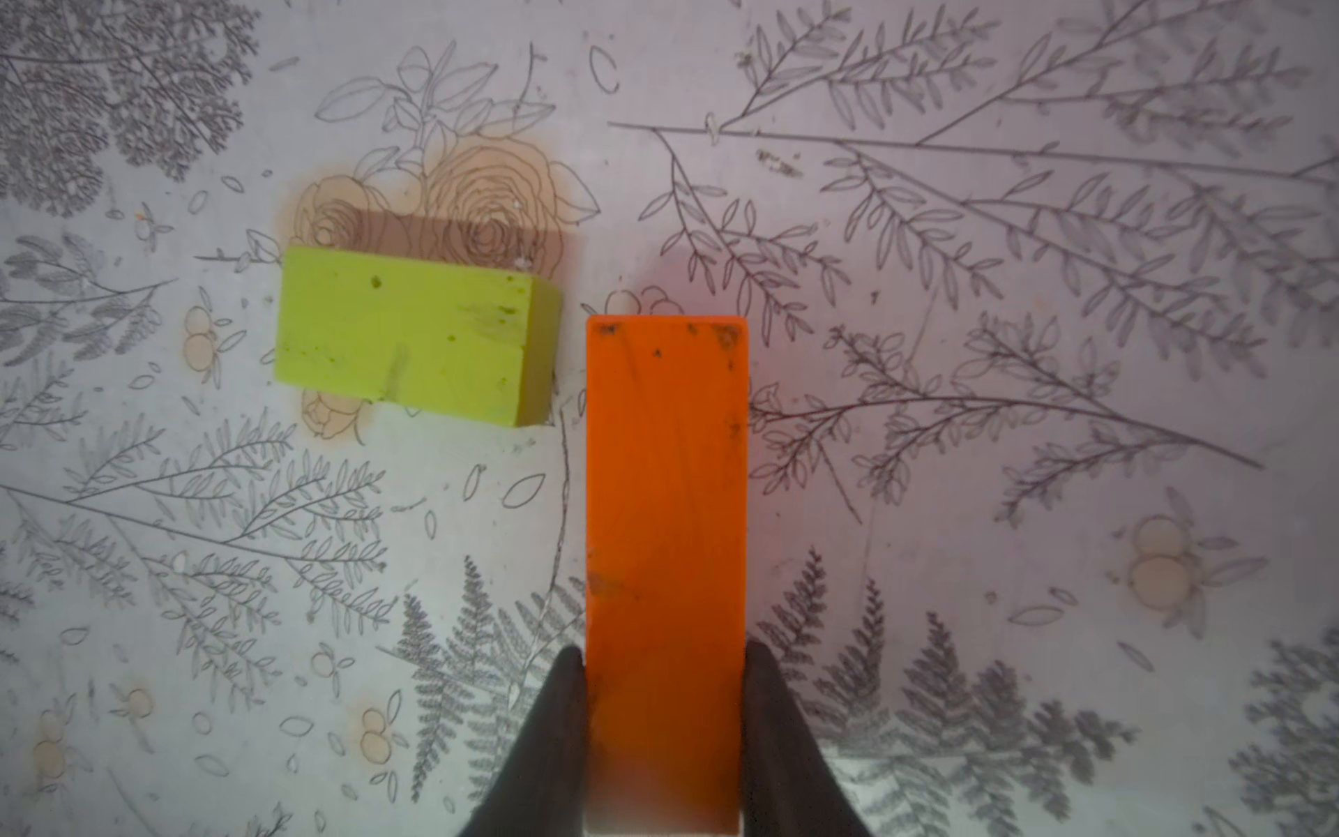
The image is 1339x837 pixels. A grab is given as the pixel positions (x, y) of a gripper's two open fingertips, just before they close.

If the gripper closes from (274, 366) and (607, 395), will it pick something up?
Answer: Yes

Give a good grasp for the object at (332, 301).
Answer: [[417, 455], [444, 219]]

